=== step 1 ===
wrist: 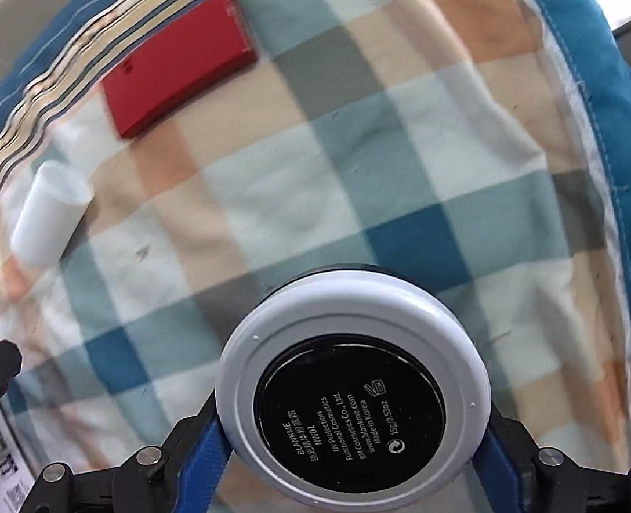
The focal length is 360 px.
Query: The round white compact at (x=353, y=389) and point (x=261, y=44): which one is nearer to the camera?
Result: round white compact at (x=353, y=389)
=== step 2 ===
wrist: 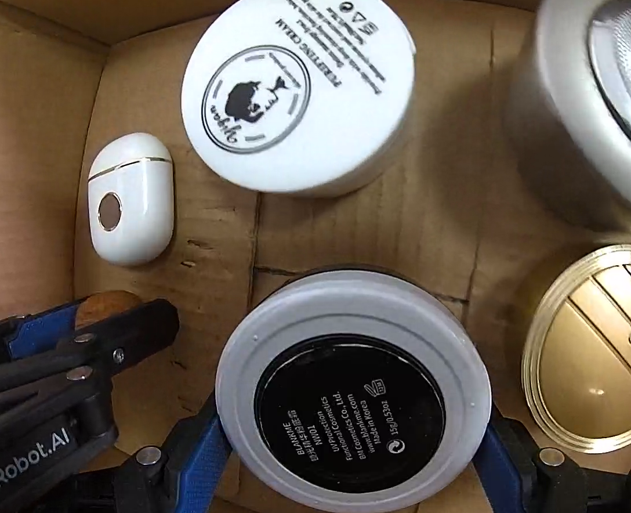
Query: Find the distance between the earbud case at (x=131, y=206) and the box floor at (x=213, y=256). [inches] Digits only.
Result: 1.5
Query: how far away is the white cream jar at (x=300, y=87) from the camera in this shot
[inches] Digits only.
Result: 3.3
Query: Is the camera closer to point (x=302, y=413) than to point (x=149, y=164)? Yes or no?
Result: yes
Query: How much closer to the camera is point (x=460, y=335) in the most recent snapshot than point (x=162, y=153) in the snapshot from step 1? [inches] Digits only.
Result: 2.3
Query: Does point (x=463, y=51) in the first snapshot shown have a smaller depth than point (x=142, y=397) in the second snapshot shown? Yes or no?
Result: yes
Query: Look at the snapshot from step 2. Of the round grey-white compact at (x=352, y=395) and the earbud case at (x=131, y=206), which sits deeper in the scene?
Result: earbud case
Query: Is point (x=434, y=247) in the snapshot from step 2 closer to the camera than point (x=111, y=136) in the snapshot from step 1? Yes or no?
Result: yes
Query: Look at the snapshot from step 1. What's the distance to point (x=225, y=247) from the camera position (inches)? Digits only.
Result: 5.2
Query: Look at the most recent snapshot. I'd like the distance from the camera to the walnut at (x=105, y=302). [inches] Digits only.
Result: 5.0
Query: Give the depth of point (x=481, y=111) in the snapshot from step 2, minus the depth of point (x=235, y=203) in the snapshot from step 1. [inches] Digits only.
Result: -1.0
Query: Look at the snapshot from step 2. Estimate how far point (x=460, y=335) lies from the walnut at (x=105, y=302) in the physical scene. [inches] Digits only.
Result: 5.1
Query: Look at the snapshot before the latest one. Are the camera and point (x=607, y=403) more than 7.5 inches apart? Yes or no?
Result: no
